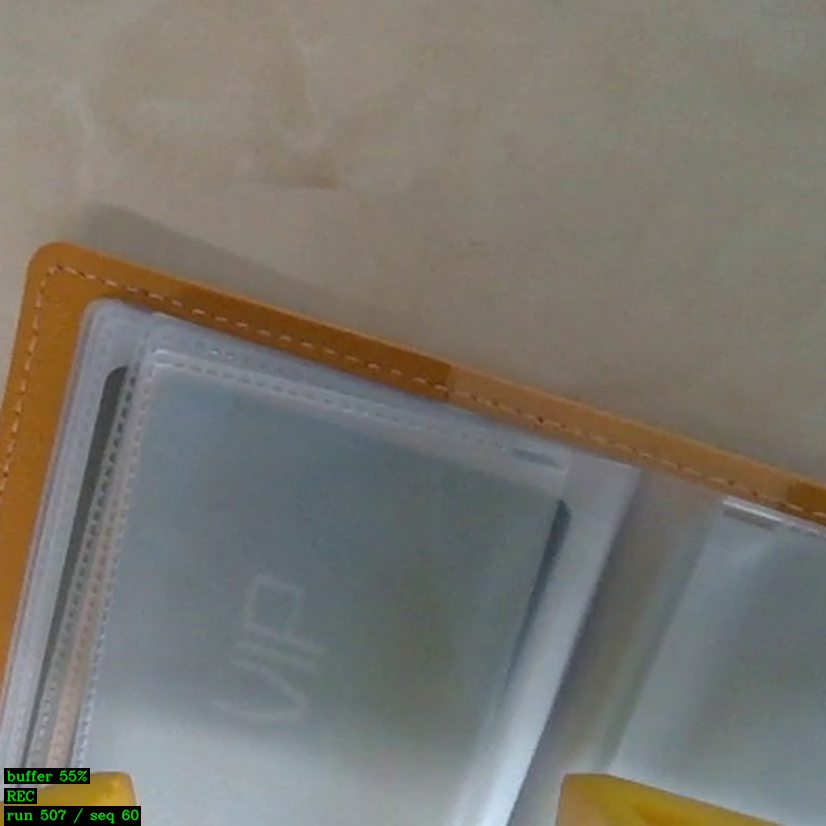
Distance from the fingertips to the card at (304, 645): 0.9 inches.
